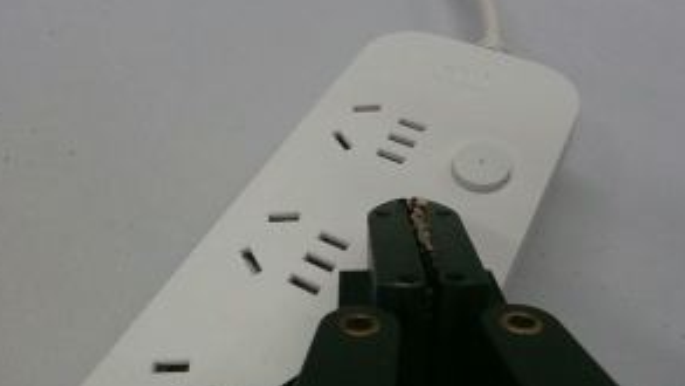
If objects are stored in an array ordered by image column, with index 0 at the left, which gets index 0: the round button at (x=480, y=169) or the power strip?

the power strip

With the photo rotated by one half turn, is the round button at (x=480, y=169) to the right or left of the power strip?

left

